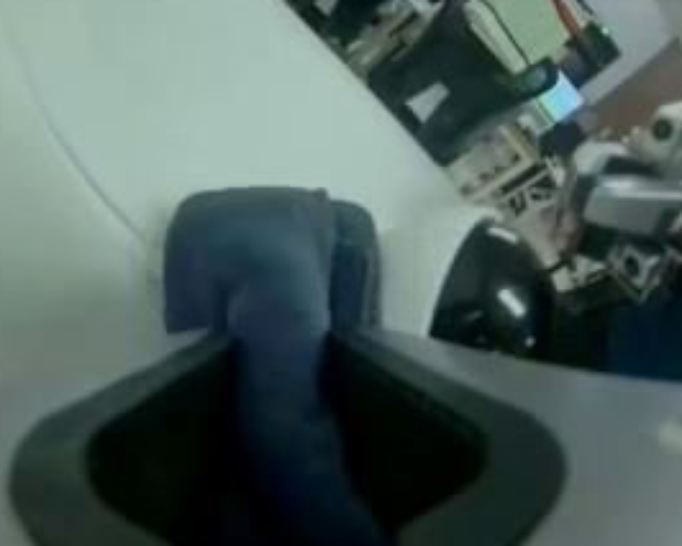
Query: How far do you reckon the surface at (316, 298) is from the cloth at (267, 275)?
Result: 1.5 cm
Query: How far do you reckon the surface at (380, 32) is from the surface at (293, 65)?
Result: 163.3 cm
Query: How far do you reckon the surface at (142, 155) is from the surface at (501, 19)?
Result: 127.0 cm
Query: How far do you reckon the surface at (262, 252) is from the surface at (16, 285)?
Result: 8.3 cm
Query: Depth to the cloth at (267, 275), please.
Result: 11.1 cm
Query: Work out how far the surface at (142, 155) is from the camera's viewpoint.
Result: 15.7 cm
